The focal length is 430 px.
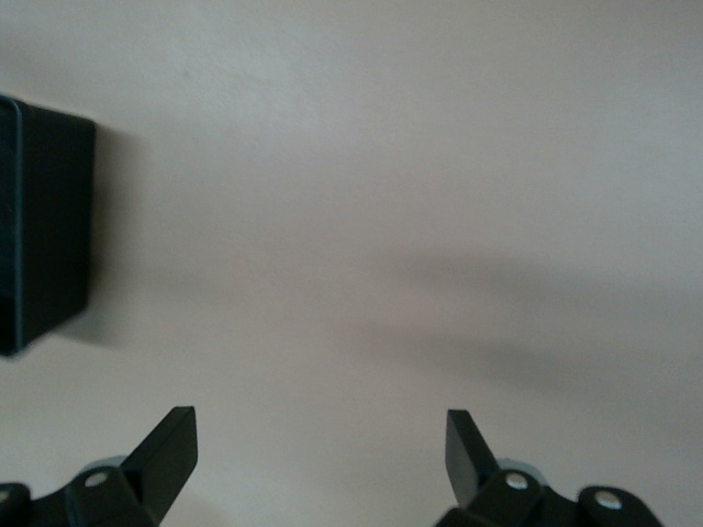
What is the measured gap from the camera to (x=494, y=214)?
0.423 meters

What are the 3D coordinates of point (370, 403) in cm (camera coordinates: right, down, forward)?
(1.9, 15.8, 48.3)

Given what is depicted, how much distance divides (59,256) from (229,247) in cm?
16.2

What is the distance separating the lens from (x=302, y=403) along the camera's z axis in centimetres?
49.3

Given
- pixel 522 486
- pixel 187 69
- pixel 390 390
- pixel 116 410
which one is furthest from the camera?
pixel 116 410

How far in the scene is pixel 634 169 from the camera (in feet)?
1.313

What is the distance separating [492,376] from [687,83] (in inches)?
13.04

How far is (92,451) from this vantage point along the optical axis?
54.1 centimetres

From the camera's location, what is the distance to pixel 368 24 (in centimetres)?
39.7

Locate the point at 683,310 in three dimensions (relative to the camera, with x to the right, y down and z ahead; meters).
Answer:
(0.332, 0.045, 0.424)

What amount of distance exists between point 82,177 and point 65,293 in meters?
0.122

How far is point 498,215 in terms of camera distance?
423mm

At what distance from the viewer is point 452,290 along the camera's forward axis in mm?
445

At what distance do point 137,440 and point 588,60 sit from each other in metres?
0.650

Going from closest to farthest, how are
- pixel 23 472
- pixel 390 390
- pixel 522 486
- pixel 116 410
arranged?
1. pixel 522 486
2. pixel 390 390
3. pixel 116 410
4. pixel 23 472

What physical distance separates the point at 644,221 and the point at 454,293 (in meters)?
0.195

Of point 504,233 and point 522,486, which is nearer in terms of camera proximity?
point 522,486

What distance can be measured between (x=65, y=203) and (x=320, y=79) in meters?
0.277

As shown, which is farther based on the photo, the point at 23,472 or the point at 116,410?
the point at 23,472

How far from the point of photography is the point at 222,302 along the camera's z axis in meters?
0.476

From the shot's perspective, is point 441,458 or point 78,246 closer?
point 78,246

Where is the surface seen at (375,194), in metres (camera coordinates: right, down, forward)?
(0.021, -0.071, 0.431)

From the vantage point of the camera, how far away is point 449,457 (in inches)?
5.59
